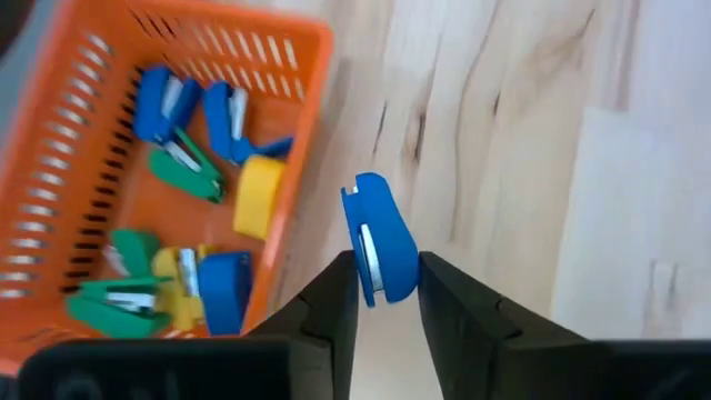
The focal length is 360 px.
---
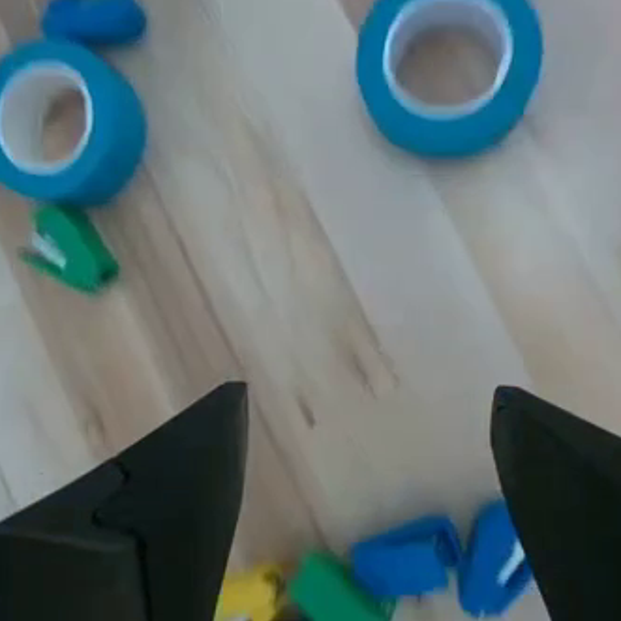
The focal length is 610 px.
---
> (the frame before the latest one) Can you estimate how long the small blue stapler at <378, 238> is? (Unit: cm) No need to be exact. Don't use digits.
Four centimetres
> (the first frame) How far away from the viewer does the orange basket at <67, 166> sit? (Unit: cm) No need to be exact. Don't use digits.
Sixteen centimetres
